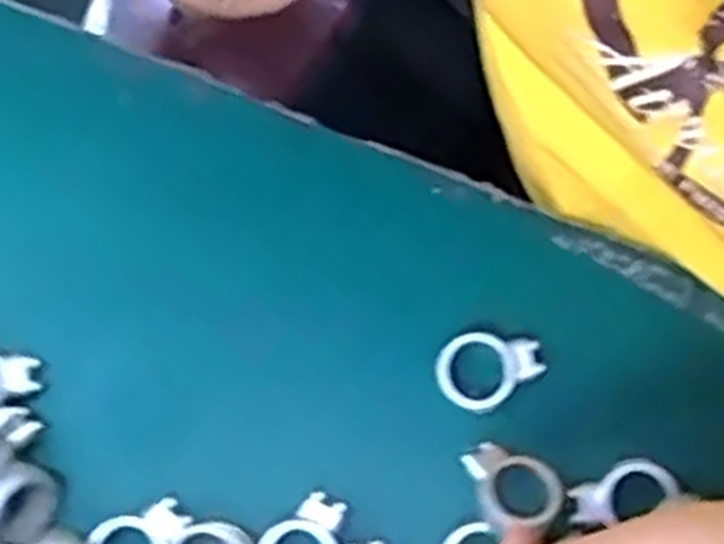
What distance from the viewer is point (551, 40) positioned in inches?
10.86

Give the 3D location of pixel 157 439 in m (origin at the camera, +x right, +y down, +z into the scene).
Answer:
(-0.069, 0.057, 0.353)

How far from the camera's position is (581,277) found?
35.2 centimetres

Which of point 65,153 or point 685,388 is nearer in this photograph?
point 685,388

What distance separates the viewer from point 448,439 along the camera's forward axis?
0.342 metres

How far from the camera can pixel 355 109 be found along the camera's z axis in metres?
0.484

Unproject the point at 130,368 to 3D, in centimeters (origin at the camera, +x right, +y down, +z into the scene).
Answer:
(-8.0, 3.3, 36.2)

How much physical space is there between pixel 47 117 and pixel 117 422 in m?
0.116

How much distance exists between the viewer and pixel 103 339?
0.366 metres

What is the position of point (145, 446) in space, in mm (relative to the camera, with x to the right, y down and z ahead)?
(-73, 59, 352)

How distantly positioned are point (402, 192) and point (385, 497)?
4.22 inches

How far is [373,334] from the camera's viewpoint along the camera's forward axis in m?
0.354

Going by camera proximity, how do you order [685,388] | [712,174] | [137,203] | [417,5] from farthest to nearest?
[417,5] → [137,203] → [685,388] → [712,174]

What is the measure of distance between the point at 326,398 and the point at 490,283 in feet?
0.227

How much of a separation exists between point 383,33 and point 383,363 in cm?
20.5

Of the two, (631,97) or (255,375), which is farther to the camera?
(255,375)

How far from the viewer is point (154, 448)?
0.352 meters

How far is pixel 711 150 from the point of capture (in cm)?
25.7

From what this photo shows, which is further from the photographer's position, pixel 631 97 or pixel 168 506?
pixel 168 506

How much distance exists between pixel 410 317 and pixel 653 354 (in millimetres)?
85

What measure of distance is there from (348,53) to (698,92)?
0.263 meters

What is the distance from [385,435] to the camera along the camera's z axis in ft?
1.130

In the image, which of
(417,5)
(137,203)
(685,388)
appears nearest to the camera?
(685,388)
